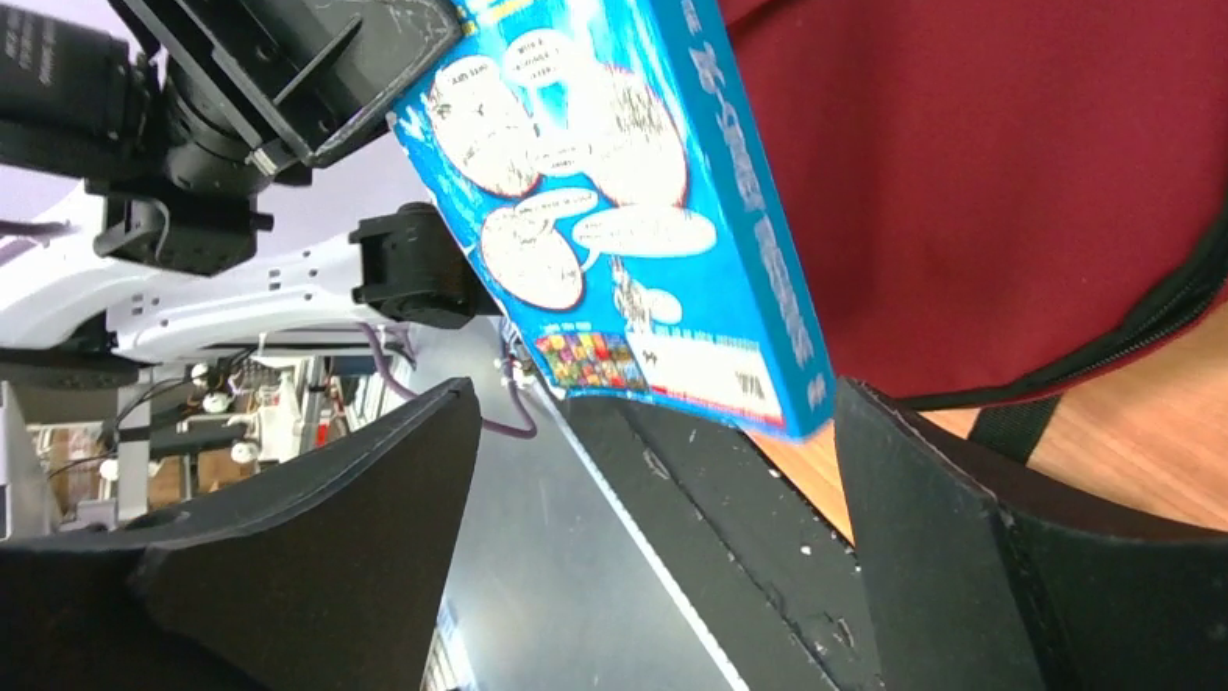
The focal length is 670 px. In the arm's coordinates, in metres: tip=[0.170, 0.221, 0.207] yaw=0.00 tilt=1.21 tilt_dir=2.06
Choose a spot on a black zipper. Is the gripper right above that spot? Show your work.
Black zipper: pixel (1169, 309)
Going straight down, the gripper lands at: (959, 384)
Error right in the image ≈ 0.060 m
Error up in the image ≈ 0.022 m
Image right, in the arm's axes = (cos(yaw), sin(yaw)) = (cos(0.00), sin(0.00)) = (1.000, 0.000)
Image up, in the arm's axes = (-sin(yaw), cos(yaw)) = (0.000, 1.000)
Move = error right * image right + error up * image up = 0.060 * (1.000, 0.000) + 0.022 * (0.000, 1.000) = (0.060, 0.022) m
Target = tip + move = (0.170, 0.221) + (0.060, 0.022) = (0.230, 0.243) m
Distance to move = sqrt(0.060^2 + 0.022^2) = 0.064 m
Lined up (within 0.02 m)? 0.064 >= 0.02, so no
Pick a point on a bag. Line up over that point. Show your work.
Bag: pixel (1039, 105)
Going straight down, the gripper lands at: (959, 384)
Error right in the image ≈ 0.039 m
Error up in the image ≈ 0.086 m
Image right, in the arm's axes = (cos(yaw), sin(yaw)) = (cos(0.00), sin(0.00)) = (1.000, 0.000)
Image up, in the arm's axes = (-sin(yaw), cos(yaw)) = (0.000, 1.000)
Move = error right * image right + error up * image up = 0.039 * (1.000, 0.000) + 0.086 * (0.000, 1.000) = (0.039, 0.086) m
Target = tip + move = (0.170, 0.221) + (0.039, 0.086) = (0.209, 0.307) m
Distance to move = sqrt(0.039^2 + 0.086^2) = 0.094 m
Lined up already (within 0.02 m)? 0.094 >= 0.02, so no
